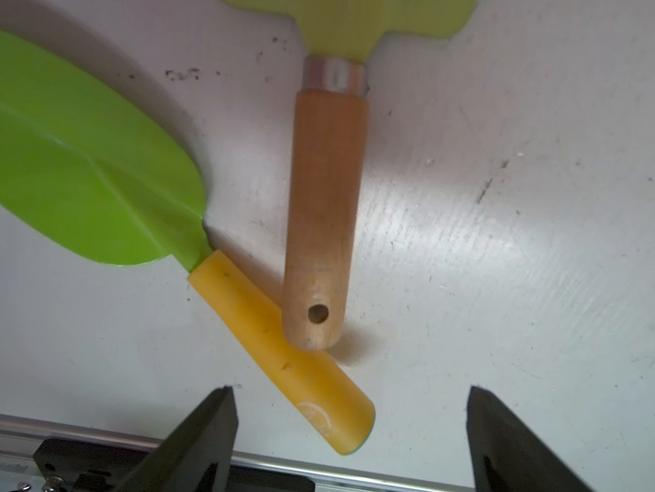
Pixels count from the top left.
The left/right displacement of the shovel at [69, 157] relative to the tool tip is 10 cm left.
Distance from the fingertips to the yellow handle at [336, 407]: 4 cm.
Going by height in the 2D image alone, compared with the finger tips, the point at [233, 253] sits higher.
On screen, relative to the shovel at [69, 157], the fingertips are lower.
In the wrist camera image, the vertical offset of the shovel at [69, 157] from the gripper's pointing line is 6 cm up.
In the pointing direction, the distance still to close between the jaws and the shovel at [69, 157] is 5 cm.
